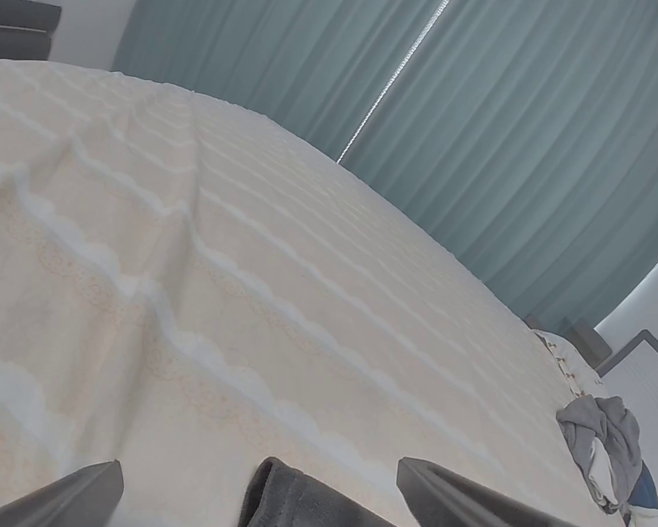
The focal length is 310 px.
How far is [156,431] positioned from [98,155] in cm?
23.5

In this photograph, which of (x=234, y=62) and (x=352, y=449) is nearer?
(x=352, y=449)

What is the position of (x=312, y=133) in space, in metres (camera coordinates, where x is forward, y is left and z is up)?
(1.542, 0.065, 0.661)

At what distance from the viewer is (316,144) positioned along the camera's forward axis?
5.097ft

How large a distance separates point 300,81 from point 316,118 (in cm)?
20.6

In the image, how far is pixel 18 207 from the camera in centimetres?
11.5

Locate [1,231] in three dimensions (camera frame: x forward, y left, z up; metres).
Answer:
(0.099, 0.158, 0.025)

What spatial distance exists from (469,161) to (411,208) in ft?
1.21

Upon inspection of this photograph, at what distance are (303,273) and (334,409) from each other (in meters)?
0.13

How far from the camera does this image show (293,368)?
0.16 m

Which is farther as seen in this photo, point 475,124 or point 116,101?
point 475,124

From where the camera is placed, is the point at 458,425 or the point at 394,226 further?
the point at 394,226

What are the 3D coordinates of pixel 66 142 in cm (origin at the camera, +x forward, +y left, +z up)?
(18.8, 20.5, 11.1)

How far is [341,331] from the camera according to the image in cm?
22.6

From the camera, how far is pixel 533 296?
5.276 ft

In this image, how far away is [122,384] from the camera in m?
0.09

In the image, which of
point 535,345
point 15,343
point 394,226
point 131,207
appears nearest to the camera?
point 15,343

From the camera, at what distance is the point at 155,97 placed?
47.5 centimetres

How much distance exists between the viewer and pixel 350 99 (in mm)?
1466

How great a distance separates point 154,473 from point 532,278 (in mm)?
1902

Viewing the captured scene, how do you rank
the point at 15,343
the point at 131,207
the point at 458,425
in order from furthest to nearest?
the point at 458,425
the point at 131,207
the point at 15,343

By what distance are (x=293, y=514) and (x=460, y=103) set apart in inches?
66.42

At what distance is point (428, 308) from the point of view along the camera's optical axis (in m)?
0.41
